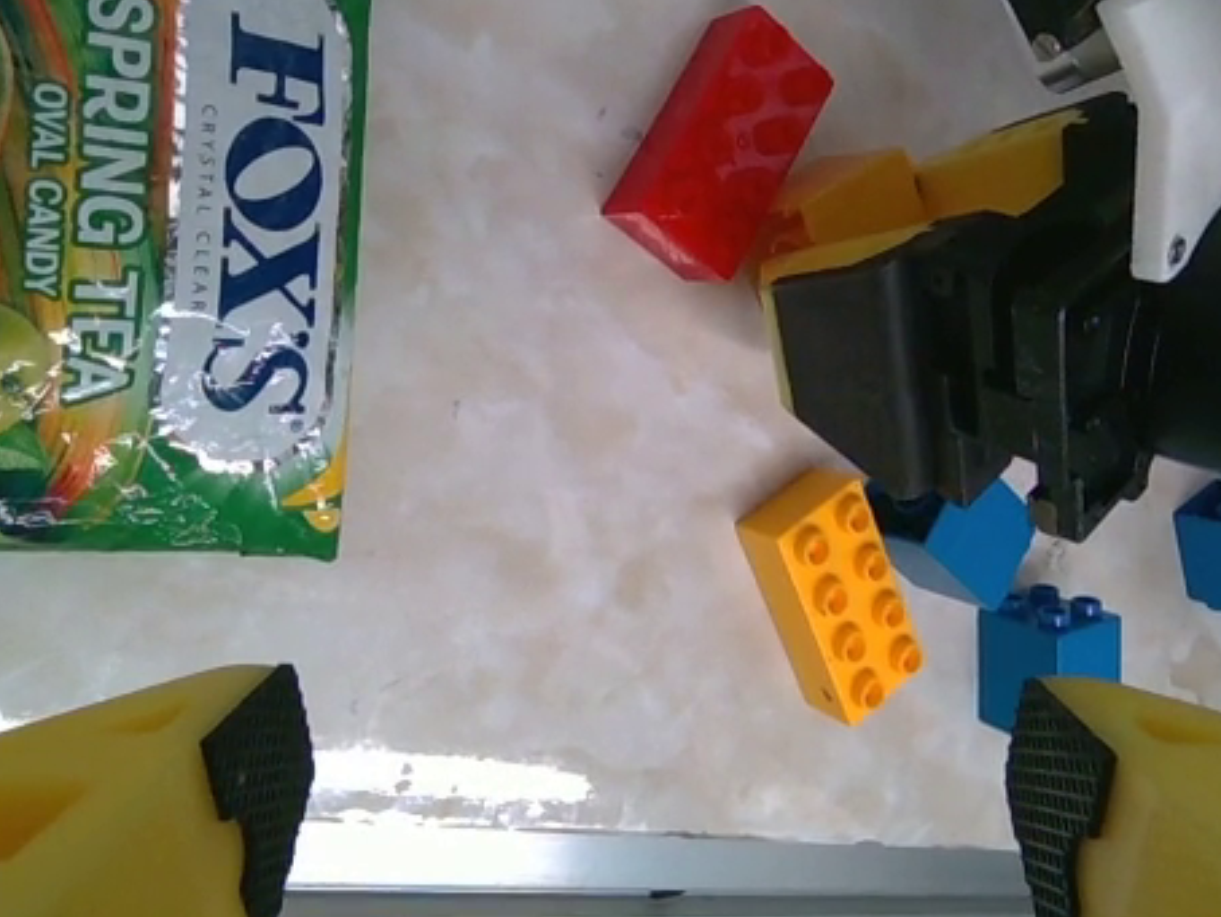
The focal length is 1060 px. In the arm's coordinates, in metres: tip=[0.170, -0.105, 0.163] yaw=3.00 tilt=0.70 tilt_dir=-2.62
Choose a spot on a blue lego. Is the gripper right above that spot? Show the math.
Blue lego: pixel (1042, 635)
Going straight down, the gripper lands at: (276, 483)
Gap right in the image ≈ 0.226 m
Gap up in the image ≈ -0.069 m
Image right, in the arm's axes = (cos(yaw), sin(yaw)) = (cos(3.00), sin(3.00)) = (-0.990, 0.141)
Image up, in the arm's axes = (-sin(yaw), cos(yaw)) = (-0.141, -0.990)
Move = gap right * image right + gap up * image up = 0.226 * (-0.990, 0.141) + (-0.069) * (-0.141, -0.990) = (-0.214, 0.100) m
Goal = tip + move = (0.170, -0.105) + (-0.214, 0.100) = (-0.044, -0.005) m
Length of the move = sqrt((-0.214)^2 + 0.100^2) = 0.236 m
Lined up (within 0.02 m)? 0.236 >= 0.02, so no
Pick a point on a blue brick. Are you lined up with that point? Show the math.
Blue brick: pixel (953, 549)
Going straight down, the gripper lands at: (276, 483)
Gap right in the image ≈ 0.179 m
Gap up in the image ≈ -0.034 m
Image right, in the arm's axes = (cos(yaw), sin(yaw)) = (cos(3.00), sin(3.00)) = (-0.990, 0.141)
Image up, in the arm's axes = (-sin(yaw), cos(yaw)) = (-0.141, -0.990)
Move = gap right * image right + gap up * image up = 0.179 * (-0.990, 0.141) + (-0.034) * (-0.141, -0.990) = (-0.172, 0.059) m
Goal = tip + move = (0.170, -0.105) + (-0.172, 0.059) = (-0.002, -0.046) m
Length of the move = sqrt((-0.172)^2 + 0.059^2) = 0.182 m
Lined up (within 0.02 m)? 0.182 >= 0.02, so no
